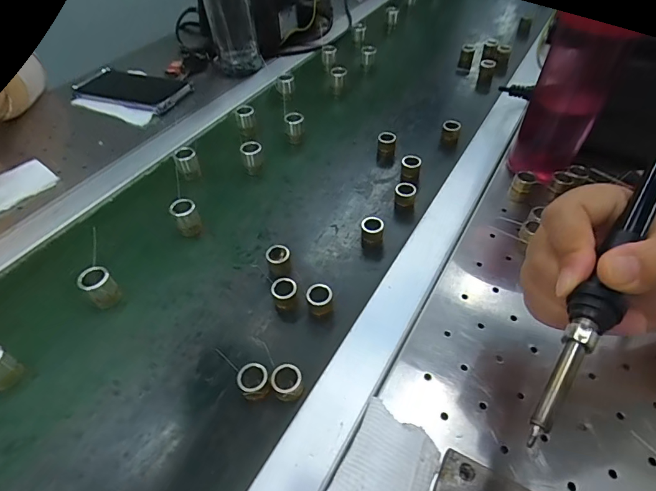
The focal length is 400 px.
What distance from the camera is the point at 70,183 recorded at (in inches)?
17.93

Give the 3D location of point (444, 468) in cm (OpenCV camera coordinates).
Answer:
(6.9, 13.1, 23.6)

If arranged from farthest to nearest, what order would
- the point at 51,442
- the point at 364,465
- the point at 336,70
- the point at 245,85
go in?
the point at 245,85 > the point at 336,70 > the point at 51,442 > the point at 364,465

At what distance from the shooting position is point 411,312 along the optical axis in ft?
1.060

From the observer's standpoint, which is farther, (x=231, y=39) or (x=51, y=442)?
(x=231, y=39)

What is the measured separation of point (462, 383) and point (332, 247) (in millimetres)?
160

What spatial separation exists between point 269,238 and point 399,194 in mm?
136

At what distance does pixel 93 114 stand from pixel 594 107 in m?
0.616

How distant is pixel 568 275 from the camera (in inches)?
7.64

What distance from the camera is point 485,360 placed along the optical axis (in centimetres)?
29.2

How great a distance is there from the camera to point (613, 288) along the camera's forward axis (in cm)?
17.7

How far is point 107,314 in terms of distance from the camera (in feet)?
1.093

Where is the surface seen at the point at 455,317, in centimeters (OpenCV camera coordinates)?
(10.1, 5.7, 32.0)

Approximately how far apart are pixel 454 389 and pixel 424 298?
0.077 meters

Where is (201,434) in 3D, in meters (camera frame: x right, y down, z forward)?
(-0.084, 0.126, 0.267)

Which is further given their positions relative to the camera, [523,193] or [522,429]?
[523,193]

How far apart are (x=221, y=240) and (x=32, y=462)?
215 millimetres

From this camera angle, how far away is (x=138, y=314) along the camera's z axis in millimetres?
333

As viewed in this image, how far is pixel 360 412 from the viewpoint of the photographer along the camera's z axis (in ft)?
0.881

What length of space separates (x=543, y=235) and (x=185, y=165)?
0.360 metres

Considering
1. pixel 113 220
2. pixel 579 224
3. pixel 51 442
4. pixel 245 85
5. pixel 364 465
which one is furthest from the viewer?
pixel 245 85

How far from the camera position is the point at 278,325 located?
32.3cm
